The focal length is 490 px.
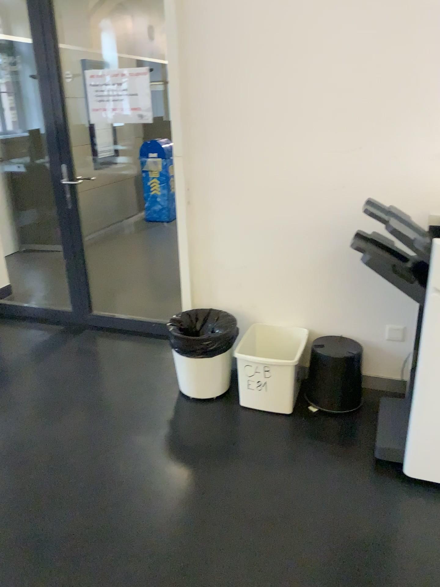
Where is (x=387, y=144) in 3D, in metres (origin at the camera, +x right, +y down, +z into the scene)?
(0.77, -0.65, 2.23)

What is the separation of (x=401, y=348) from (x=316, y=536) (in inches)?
42.7

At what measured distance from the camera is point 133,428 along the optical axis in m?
2.38

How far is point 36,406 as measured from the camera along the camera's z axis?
258cm

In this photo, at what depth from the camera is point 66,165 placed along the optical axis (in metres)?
3.20

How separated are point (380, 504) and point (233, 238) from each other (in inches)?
56.5

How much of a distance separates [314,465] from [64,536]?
1038 millimetres

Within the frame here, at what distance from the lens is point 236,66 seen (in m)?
2.33

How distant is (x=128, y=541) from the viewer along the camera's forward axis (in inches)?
69.3

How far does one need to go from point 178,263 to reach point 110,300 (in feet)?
4.55

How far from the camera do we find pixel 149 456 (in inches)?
86.2

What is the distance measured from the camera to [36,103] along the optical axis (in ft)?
10.1

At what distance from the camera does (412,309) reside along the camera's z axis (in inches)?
94.8

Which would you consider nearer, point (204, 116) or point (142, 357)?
point (204, 116)

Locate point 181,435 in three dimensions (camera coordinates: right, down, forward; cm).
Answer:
(-18, 71, 233)

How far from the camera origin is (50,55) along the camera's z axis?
294 cm

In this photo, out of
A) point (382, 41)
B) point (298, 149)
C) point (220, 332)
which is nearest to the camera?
point (382, 41)

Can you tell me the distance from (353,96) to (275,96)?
1.18 ft

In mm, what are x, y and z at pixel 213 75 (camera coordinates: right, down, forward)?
(-29, -1029, 2377)

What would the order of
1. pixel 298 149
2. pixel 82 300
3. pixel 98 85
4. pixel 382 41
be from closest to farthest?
pixel 382 41 < pixel 298 149 < pixel 98 85 < pixel 82 300

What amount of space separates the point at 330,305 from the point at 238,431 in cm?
81

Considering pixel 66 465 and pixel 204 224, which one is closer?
pixel 66 465

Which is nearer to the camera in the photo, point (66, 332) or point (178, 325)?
point (178, 325)
